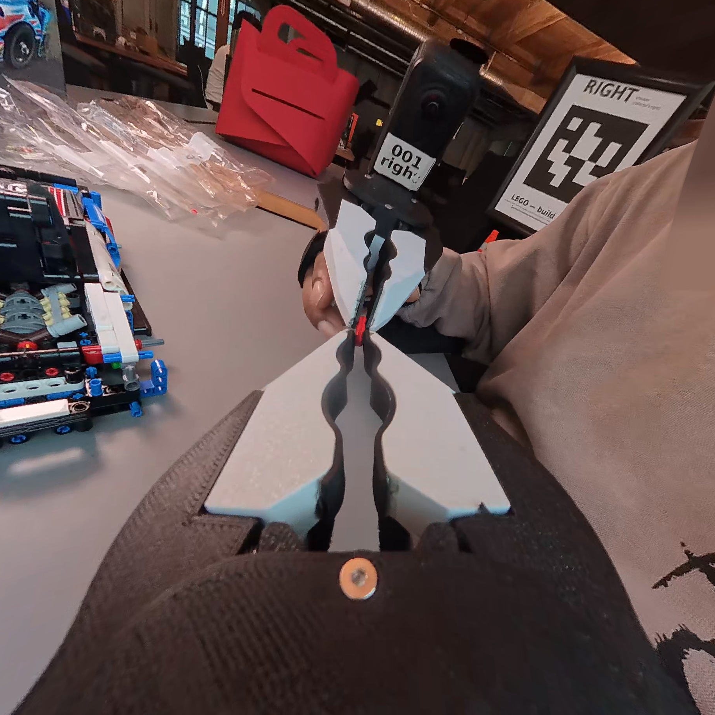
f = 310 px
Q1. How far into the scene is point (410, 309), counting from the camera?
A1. 35.1 cm.

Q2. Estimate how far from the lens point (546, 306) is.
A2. 32.5 cm.

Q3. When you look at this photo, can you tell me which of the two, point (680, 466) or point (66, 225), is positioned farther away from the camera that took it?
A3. Point (66, 225).

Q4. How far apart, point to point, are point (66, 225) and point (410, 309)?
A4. 28.7 cm.

